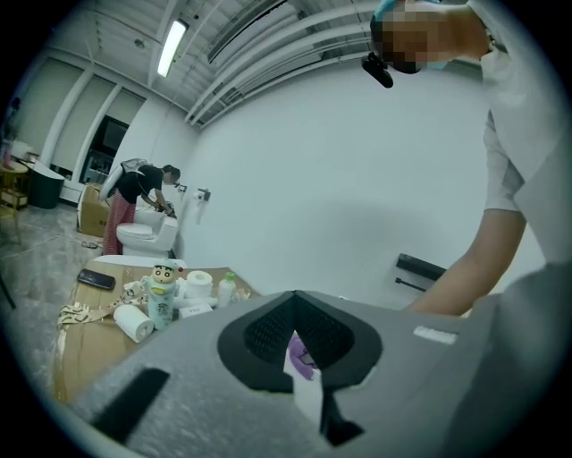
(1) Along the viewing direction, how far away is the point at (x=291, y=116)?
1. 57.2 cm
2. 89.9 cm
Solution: 2. 89.9 cm
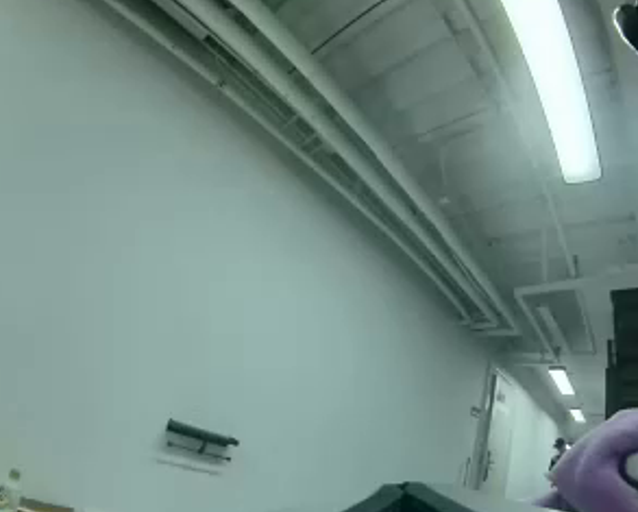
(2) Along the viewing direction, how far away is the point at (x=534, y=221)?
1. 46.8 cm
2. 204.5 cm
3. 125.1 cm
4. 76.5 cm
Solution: 2. 204.5 cm
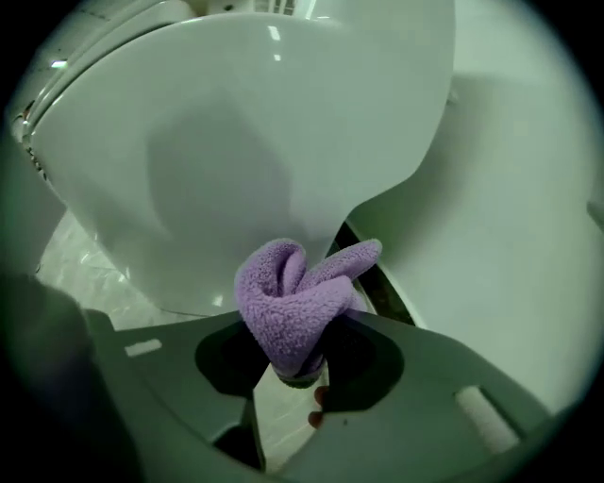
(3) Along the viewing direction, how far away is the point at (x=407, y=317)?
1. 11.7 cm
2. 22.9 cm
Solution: 2. 22.9 cm
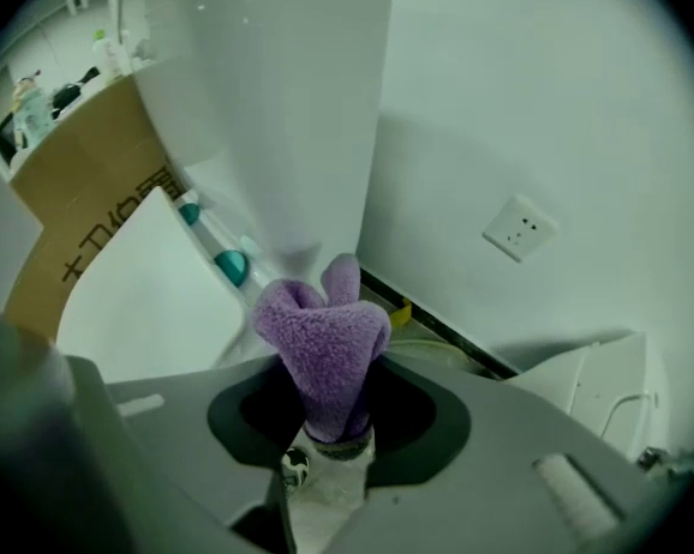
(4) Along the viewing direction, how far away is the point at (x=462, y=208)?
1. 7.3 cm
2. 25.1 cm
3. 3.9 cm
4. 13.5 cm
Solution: 2. 25.1 cm
